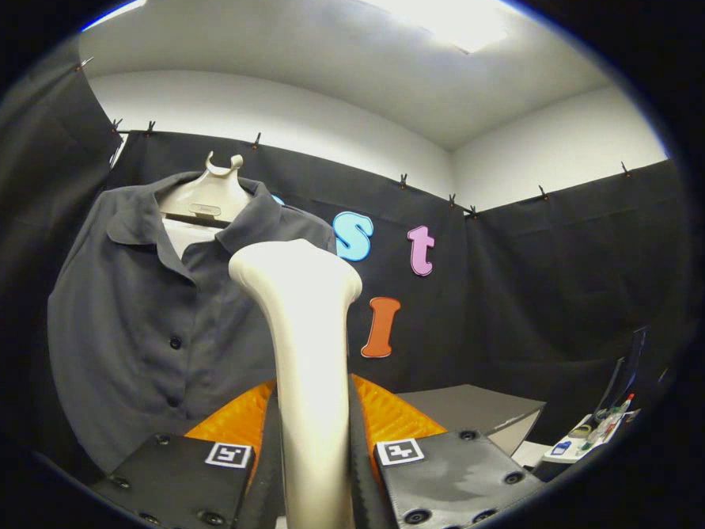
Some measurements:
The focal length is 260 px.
- How far would I have to move to get from the spot at 182,230 to the white steamer at pixel 301,317 in a straight line? Answer in centimeters.
- Roughly 29.6cm
- How far would I have to move to get from the spot at 443,283 to the spot at 218,87 in a straight line? Answer in centimeters.
- Roughly 275.2cm
- How far would I have to move to get from the spot at 371,127 to the spot at 165,174 in a straight line? Answer in centimeters.
- Roughly 212.5cm
- How far would I have to move to get from the spot at 111,176 to the spot at 420,243 in a straight line? Answer in centimeters.
- Roughly 165.8cm
- How far off is the spot at 182,230 from whoever took this picture? Answer in centimeters.
- Roughly 30.8cm
